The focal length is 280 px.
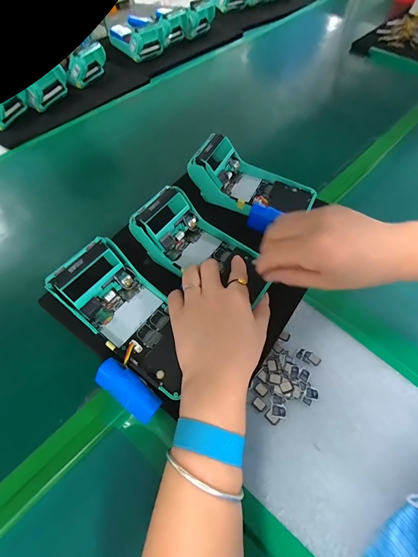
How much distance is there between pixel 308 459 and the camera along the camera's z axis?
0.262m

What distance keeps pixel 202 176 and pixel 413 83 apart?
2.142 feet

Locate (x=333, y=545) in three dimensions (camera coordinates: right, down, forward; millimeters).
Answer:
(103, 221, 230)

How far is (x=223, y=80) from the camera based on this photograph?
1010 mm

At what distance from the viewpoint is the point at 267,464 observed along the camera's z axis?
0.260 m

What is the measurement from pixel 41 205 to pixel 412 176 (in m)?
0.837

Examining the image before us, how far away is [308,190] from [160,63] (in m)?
0.657

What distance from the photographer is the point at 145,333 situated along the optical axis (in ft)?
0.960

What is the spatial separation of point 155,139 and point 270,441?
0.991 metres

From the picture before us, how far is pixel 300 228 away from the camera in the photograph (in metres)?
0.249

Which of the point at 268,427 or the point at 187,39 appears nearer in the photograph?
the point at 268,427

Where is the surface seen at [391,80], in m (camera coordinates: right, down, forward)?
(0.454, -0.493, 0.690)

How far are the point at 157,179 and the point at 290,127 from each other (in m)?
0.685

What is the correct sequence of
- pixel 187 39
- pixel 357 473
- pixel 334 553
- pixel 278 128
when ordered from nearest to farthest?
pixel 334 553 < pixel 357 473 < pixel 187 39 < pixel 278 128

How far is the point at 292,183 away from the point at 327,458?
13.14 inches

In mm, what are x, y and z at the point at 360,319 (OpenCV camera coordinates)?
(180, 49, 331)

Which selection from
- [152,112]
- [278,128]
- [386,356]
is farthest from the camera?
[278,128]

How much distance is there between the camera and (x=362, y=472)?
0.256 meters

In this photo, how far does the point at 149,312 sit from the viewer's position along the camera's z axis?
304mm

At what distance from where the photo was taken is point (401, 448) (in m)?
0.266

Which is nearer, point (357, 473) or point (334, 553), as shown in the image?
point (334, 553)

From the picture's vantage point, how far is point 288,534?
0.236 meters

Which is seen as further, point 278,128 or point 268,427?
point 278,128
